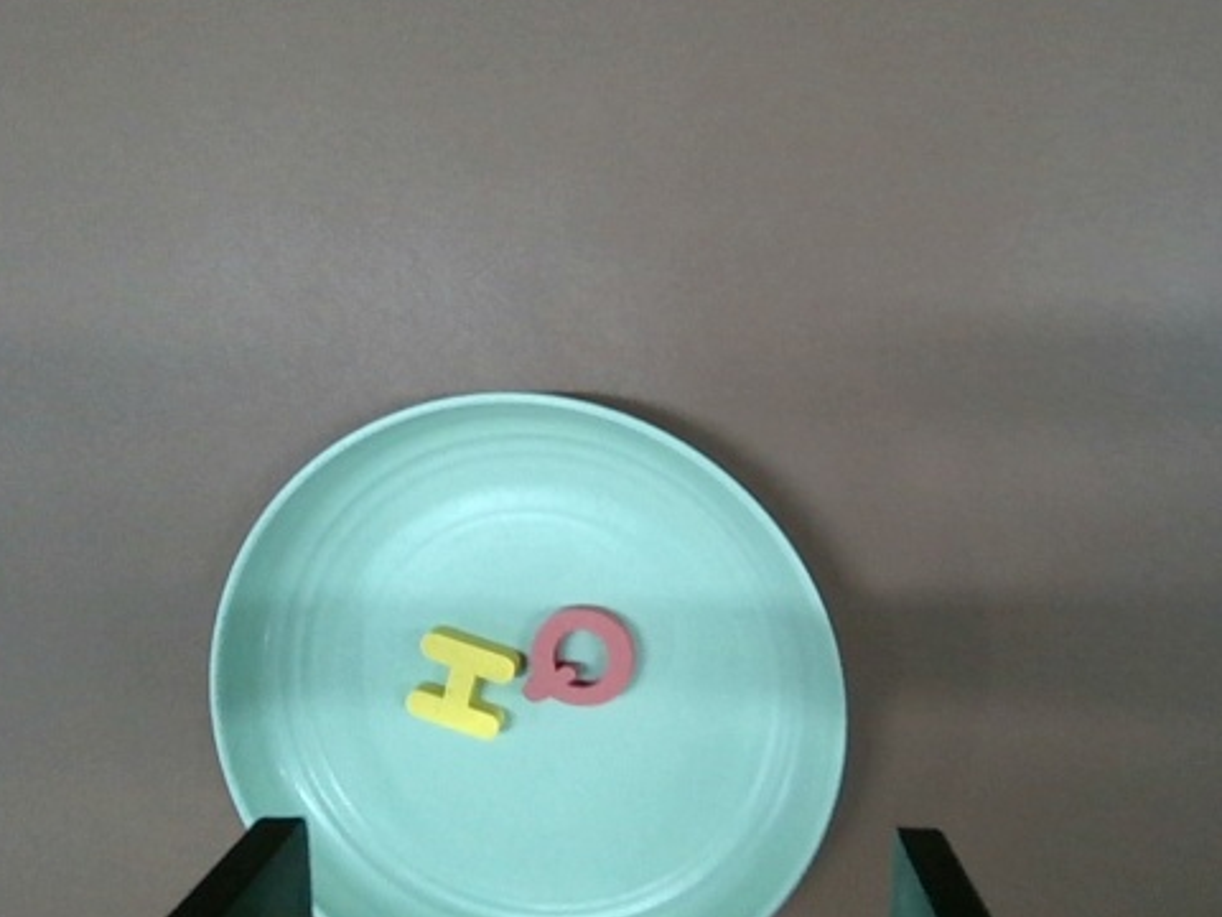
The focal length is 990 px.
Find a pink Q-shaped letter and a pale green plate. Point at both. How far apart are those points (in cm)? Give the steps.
Pink Q-shaped letter: at (558, 681), depth ≈ 31.5 cm
Pale green plate: at (581, 859), depth ≈ 32.9 cm
Difference in the image plane ≈ 6.2 cm
Depth difference = 32.9 − 31.5 = 1.4 cm
Straight-line distance = √(difference in the image plane² + depth difference²) = √(6.2² + 1.4²) = 6.4 cm
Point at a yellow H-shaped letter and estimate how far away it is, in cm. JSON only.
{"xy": [472, 658], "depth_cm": 31.5}
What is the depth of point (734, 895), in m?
0.312
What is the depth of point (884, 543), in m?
0.309
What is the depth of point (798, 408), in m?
0.305
